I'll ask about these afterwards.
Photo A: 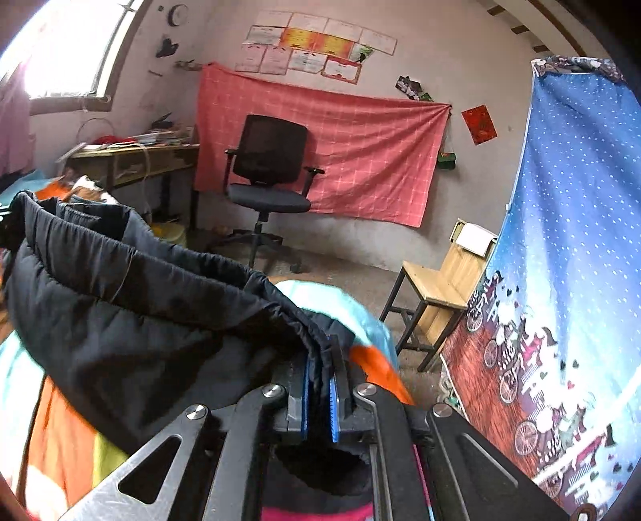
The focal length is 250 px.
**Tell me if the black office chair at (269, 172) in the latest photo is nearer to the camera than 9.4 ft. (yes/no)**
Yes.

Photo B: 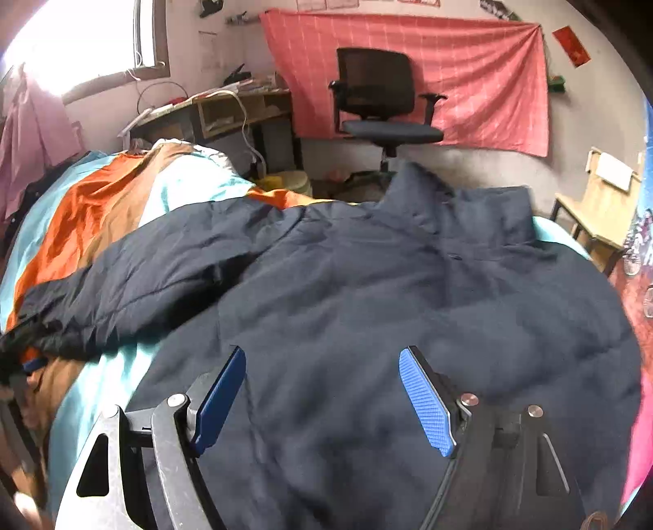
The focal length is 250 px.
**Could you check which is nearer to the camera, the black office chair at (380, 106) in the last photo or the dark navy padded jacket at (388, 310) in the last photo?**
dark navy padded jacket

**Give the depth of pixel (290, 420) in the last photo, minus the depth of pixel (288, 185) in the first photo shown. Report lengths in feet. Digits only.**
-5.0

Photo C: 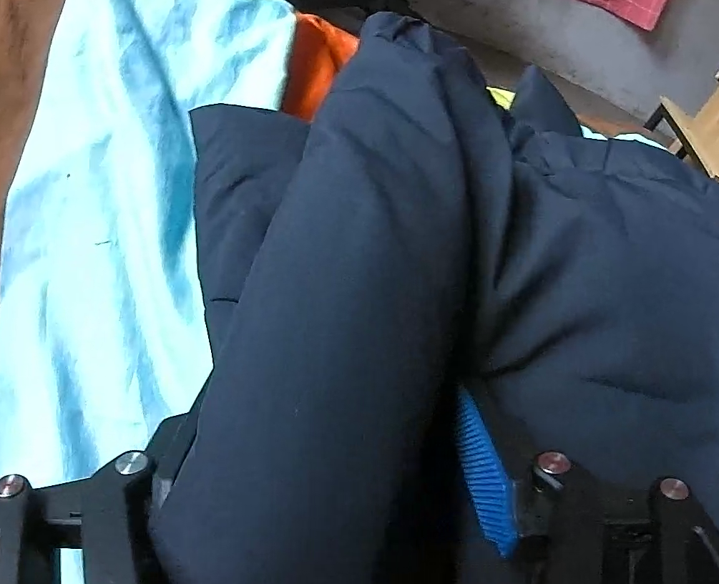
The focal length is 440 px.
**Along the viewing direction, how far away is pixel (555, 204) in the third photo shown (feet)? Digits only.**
0.5

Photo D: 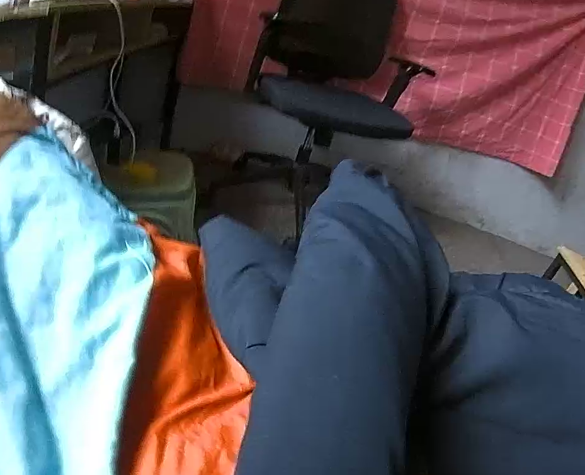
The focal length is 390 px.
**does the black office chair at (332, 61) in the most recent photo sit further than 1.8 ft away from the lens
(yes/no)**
Yes.

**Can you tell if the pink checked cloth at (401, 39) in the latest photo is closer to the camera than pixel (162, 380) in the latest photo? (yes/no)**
No.

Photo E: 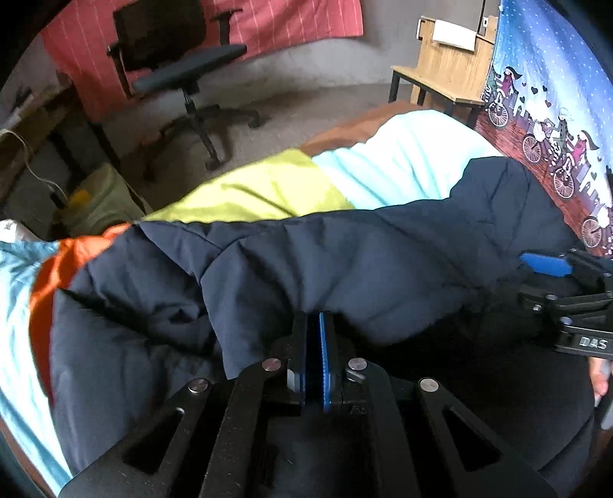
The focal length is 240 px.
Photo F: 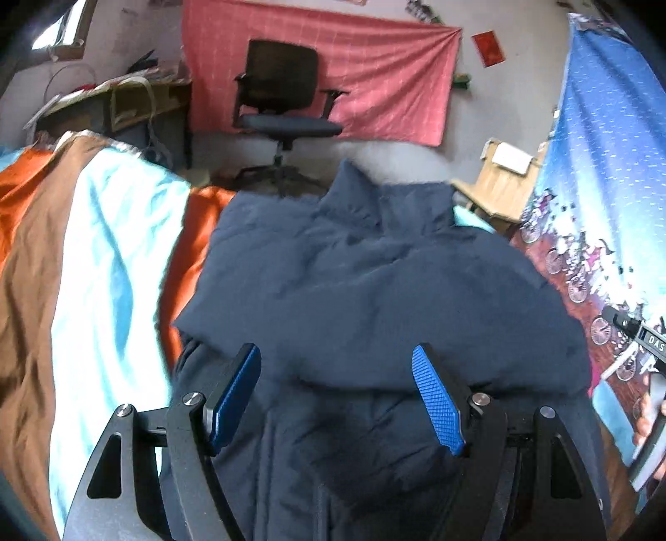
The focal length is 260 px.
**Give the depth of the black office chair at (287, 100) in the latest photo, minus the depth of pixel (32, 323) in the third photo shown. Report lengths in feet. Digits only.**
3.3

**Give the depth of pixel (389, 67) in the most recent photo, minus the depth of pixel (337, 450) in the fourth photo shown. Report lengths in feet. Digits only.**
3.9

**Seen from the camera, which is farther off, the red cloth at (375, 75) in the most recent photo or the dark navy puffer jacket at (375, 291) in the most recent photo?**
red cloth

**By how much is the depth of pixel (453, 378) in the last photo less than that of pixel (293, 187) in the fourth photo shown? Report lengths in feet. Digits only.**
4.4

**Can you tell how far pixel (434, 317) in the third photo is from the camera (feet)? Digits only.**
0.3

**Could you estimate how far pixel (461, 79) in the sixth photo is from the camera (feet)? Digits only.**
4.2

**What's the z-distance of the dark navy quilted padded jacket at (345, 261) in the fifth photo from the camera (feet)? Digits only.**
0.4

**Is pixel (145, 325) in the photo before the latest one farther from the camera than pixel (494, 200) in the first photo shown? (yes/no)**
No.

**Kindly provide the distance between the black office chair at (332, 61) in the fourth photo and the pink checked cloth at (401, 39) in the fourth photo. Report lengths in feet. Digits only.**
1.1

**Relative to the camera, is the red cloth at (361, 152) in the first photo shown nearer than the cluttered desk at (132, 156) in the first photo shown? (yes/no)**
No.

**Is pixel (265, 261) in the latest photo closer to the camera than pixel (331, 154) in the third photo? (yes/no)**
No.

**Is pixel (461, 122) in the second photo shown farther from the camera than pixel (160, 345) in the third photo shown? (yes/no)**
Yes.

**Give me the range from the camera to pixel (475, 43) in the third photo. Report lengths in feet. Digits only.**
5.3

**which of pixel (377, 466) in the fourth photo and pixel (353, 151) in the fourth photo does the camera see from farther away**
pixel (353, 151) in the fourth photo

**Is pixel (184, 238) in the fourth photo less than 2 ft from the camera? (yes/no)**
No.

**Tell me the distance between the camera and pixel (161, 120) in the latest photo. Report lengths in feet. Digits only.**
3.6

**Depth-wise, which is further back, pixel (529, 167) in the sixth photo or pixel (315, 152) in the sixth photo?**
pixel (315, 152) in the sixth photo

